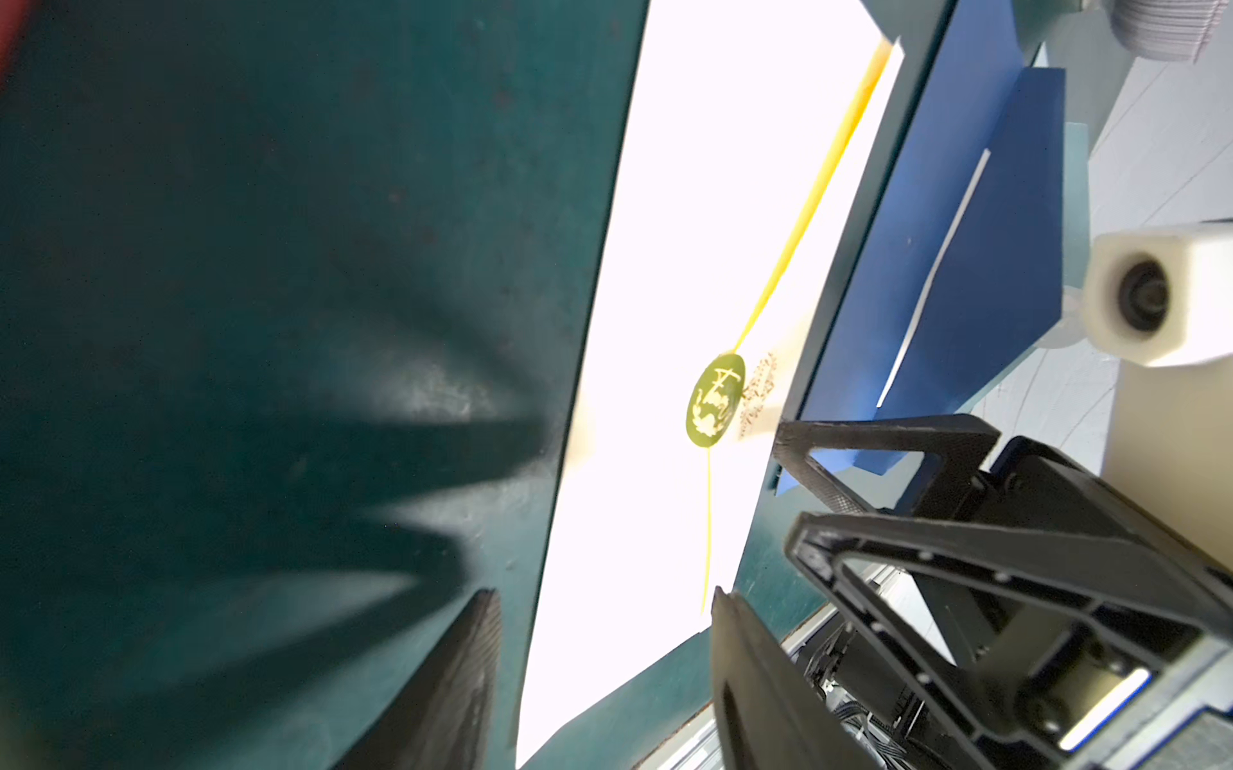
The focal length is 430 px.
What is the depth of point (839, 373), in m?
0.20
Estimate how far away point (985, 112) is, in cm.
21.0
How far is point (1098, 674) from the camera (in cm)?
10.6
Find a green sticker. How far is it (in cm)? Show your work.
Location: (717, 391)
Opposite edges: (698, 445), (731, 353)
Apparent size = sqrt((731 - 698)**2 + (445 - 353)**2) = 98 px
Real size ~ 3.1 cm
Depth = focal length * real size / apparent size = 430 * 3.1 / 98 = 13.6 cm
